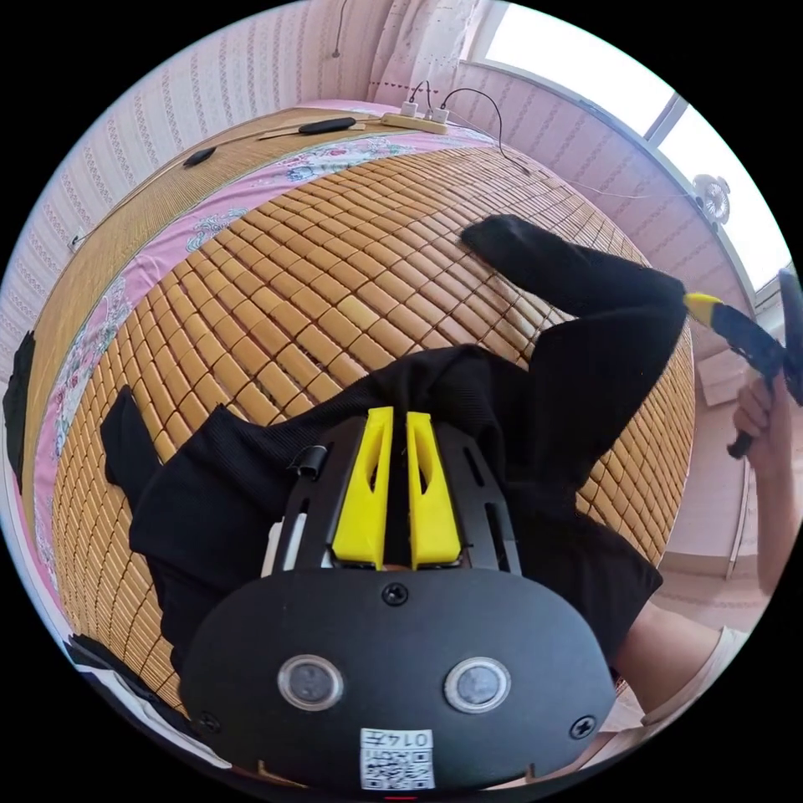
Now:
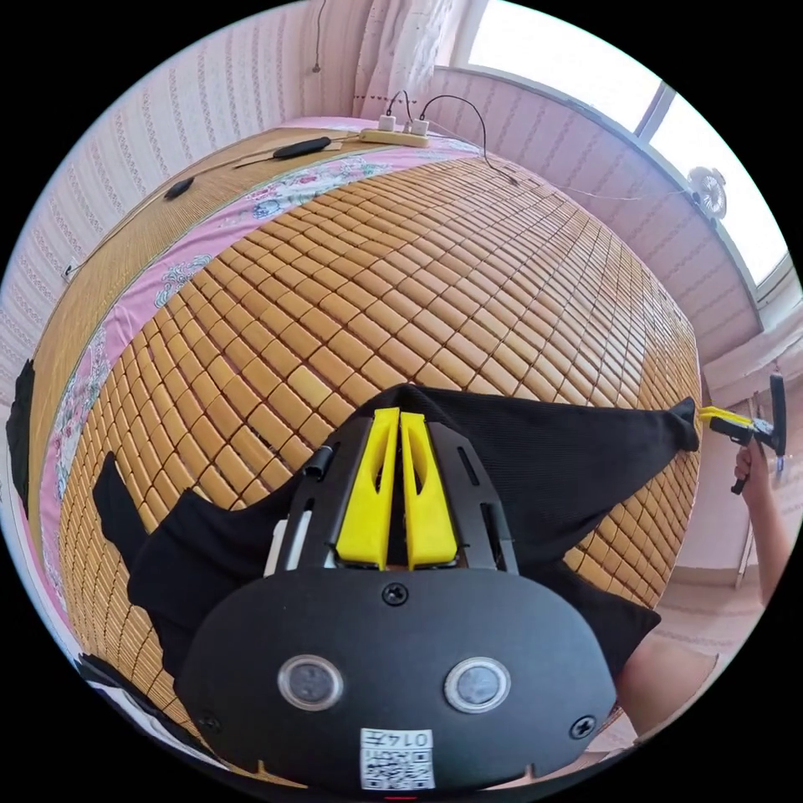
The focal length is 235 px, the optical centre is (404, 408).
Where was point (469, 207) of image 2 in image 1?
[488, 188]
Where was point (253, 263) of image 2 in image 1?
[294, 215]
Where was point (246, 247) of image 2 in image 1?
[284, 202]
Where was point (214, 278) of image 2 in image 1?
[253, 227]
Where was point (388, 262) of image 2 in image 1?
[422, 224]
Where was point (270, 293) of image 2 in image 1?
[315, 239]
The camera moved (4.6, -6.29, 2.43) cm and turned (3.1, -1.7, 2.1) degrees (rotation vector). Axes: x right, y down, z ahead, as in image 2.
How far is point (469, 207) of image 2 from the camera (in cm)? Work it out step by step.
In image 1: (488, 188)
Lens distortion: too large to triangulate
Depth by eye ≈ 34.1 cm
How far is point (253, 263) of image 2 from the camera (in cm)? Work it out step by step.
In image 1: (294, 215)
Lens distortion: too large to triangulate
Depth by eye ≈ 25.2 cm
